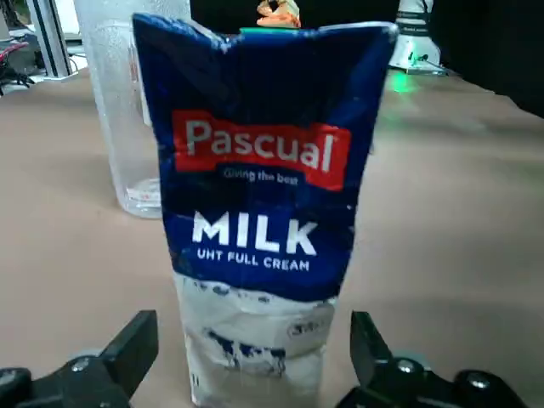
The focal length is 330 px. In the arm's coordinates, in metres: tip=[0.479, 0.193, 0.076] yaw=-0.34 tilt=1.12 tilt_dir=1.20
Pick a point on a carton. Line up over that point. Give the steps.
Carton: at (259, 213)
Spot straight below the gripper: (254, 399)
Offset right in the image ≈ 0.001 m
Offset up in the image ≈ -0.009 m, after correcting for the viewing angle (in raw pixels, the point is above the landing spot)
Image right, in the arm's axes = (cos(yaw), sin(yaw)) = (cos(-0.34), sin(-0.34)) = (0.943, -0.333)
Image up, in the arm's axes = (-sin(yaw), cos(yaw)) = (0.333, 0.943)
Move = offset right * image right + offset up * image up = 0.001 * (0.943, -0.333) + (-0.009) * (0.333, 0.943) = (-0.002, -0.009) m
Goal = tip + move = (0.479, 0.193) + (-0.002, -0.009) = (0.477, 0.184) m
Length of the move = sqrt((-0.002)^2 + (-0.009)^2) = 0.009 m
Lined up before moving (within 0.02 m)? 0.009 < 0.02, so yes
